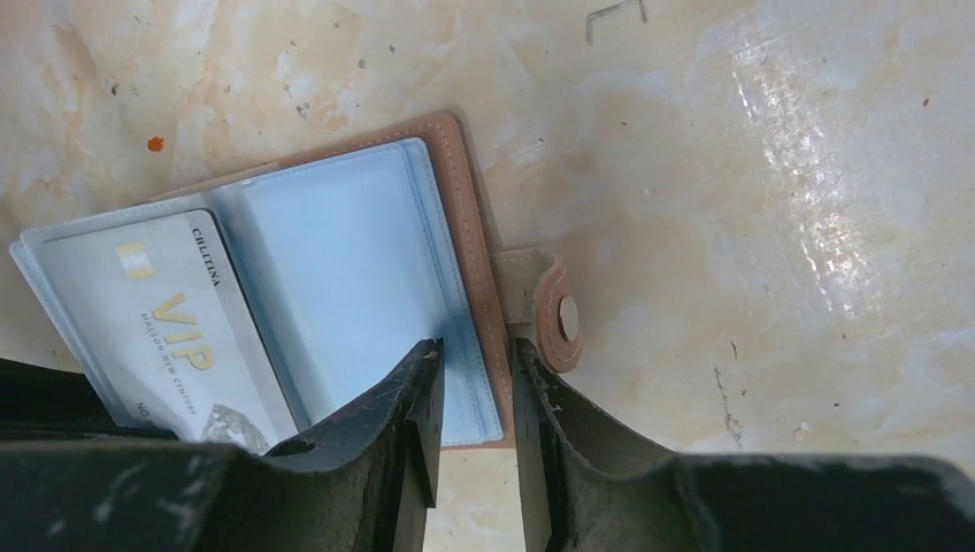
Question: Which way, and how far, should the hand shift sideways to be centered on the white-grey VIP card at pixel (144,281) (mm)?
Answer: left 100 millimetres

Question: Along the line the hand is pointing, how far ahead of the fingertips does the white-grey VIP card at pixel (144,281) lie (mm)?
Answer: 16 millimetres

